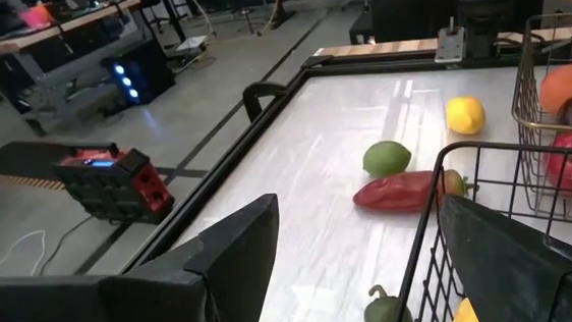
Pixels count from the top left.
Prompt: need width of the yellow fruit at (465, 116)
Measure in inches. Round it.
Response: 2 in.

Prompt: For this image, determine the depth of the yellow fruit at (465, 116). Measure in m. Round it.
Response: 0.45 m.

